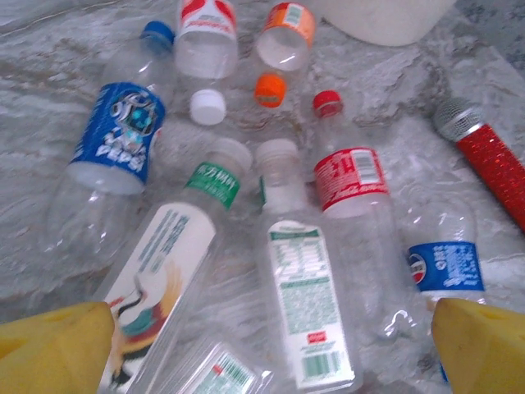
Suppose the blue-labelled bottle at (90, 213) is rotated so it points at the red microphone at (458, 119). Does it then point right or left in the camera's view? Right.
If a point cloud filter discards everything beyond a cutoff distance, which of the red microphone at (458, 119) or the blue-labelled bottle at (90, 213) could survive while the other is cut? The blue-labelled bottle.
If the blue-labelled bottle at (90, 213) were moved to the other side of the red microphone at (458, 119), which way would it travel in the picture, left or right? Right.
